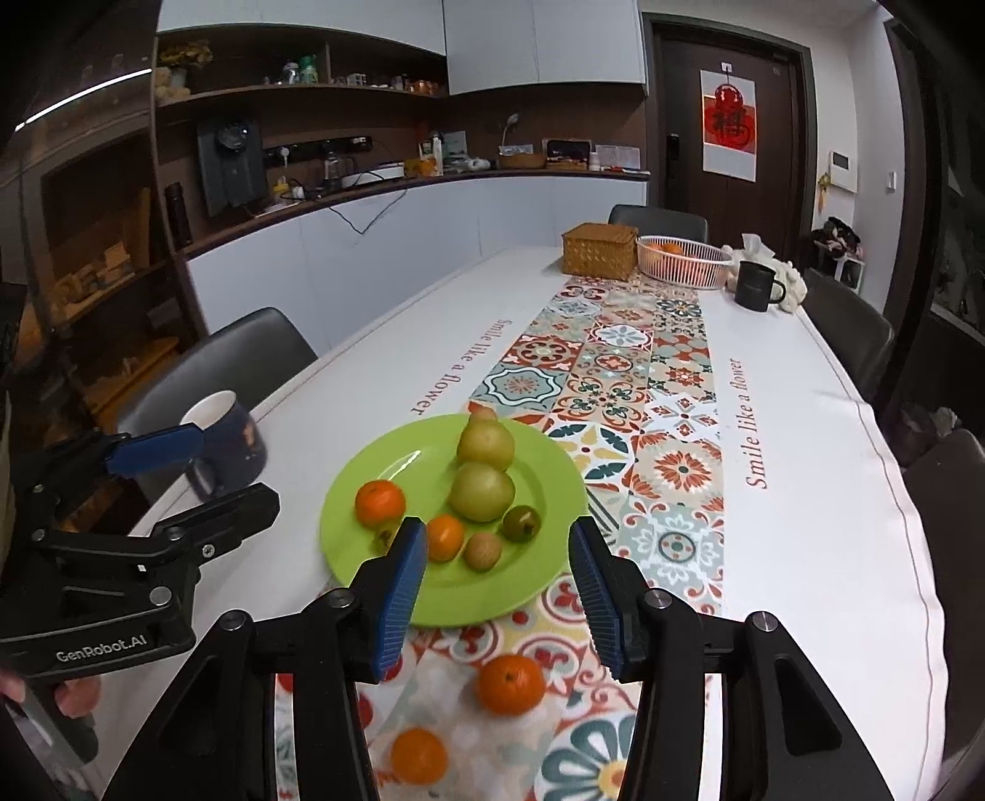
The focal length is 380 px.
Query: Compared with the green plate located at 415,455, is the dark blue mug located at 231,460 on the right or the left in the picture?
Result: Left.
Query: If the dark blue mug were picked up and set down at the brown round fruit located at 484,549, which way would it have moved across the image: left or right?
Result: Right.
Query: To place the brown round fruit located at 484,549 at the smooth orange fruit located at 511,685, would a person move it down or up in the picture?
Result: Down.
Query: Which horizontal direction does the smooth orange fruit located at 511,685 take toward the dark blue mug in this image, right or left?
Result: Left.
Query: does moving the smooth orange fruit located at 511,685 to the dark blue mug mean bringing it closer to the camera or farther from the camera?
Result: Farther.
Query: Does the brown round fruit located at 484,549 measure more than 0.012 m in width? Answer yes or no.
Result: Yes.
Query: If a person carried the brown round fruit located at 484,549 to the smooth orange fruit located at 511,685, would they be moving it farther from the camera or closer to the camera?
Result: Closer.
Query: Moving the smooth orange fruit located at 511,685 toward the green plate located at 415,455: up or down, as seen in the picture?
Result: Up.
